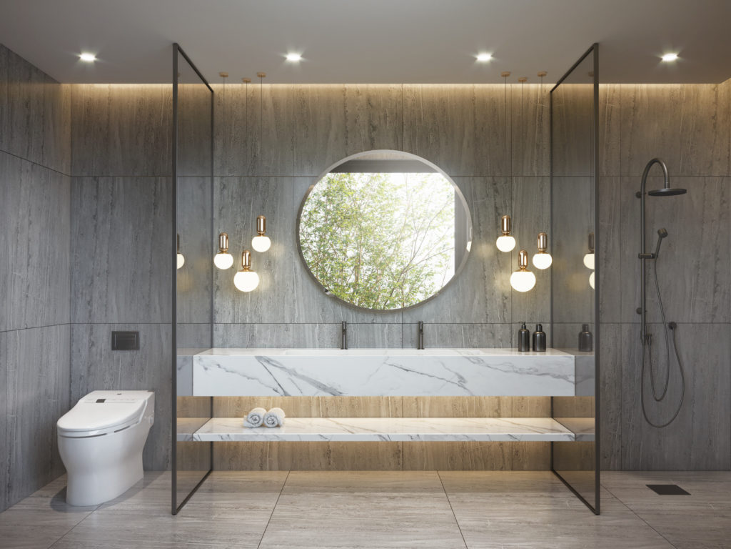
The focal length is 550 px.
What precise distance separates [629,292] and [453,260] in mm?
1204

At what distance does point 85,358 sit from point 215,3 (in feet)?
8.01

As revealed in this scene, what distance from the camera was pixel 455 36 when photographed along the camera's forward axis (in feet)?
9.42

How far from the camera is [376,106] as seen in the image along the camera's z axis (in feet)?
11.9

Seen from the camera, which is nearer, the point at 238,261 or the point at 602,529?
the point at 602,529

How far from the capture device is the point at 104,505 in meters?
3.06

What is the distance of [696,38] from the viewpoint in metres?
2.90

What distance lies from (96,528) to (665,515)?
9.69ft

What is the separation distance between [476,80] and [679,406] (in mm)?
2500

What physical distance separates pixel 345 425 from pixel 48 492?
1.80m

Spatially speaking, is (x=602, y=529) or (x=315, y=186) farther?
(x=315, y=186)

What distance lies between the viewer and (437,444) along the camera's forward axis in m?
3.61

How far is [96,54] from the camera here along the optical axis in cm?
309

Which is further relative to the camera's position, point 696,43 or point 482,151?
point 482,151

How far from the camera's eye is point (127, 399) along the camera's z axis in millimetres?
3391

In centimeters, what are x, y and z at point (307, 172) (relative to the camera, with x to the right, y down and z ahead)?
(-38, -67, 361)

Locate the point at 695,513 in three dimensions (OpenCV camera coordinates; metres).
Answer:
(1.77, 1.28, 2.94)

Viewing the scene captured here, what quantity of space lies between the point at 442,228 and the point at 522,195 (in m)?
0.58

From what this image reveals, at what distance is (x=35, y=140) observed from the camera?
3289 millimetres

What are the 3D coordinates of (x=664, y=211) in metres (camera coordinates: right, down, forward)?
(2.00, -0.42, 3.66)

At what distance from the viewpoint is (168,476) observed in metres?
3.54
